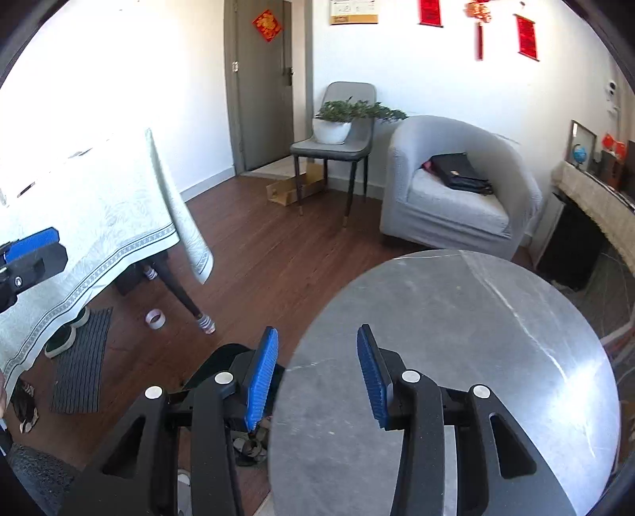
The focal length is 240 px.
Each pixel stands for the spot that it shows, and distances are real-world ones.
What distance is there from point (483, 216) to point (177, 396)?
1.092m

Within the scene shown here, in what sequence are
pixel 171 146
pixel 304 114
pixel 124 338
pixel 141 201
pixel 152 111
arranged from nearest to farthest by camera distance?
pixel 141 201
pixel 124 338
pixel 152 111
pixel 171 146
pixel 304 114

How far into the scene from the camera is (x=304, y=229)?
53.70 inches

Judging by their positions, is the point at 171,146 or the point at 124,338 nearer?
the point at 124,338

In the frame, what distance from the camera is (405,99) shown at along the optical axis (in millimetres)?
1163

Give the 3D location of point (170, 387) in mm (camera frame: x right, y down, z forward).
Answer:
(-496, 404, 643)

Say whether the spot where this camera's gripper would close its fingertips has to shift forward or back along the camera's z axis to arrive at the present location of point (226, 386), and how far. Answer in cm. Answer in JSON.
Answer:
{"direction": "back", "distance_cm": 5.8}

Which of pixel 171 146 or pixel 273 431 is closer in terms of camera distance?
pixel 273 431

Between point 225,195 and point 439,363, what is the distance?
6.347 ft

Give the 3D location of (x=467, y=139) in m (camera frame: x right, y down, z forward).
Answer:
(0.853, -0.724, 1.046)

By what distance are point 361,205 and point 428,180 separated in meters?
0.622

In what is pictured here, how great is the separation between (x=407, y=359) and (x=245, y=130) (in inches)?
94.78

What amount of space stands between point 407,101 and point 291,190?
103.9 cm

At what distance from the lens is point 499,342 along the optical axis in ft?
0.675

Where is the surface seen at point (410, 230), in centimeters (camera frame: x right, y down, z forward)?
(41.8, -17.0, 103.1)

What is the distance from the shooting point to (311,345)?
0.221m

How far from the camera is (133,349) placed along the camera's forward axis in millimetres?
734

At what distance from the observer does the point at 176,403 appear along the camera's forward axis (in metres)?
0.065

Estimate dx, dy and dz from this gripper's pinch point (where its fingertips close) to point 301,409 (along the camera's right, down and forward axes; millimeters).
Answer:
(-14, 78, 43)

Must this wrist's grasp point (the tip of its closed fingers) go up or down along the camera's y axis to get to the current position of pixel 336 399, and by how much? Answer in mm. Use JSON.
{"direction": "down", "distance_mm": 72}

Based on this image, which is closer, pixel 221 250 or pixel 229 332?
pixel 229 332

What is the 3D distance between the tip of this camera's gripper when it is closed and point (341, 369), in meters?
0.092

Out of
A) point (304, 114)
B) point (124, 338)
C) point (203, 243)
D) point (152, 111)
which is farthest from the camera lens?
point (304, 114)

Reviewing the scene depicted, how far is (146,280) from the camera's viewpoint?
1.041m

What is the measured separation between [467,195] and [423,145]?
1.255 ft

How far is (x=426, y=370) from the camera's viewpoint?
0.194m

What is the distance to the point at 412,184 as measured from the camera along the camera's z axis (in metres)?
0.948
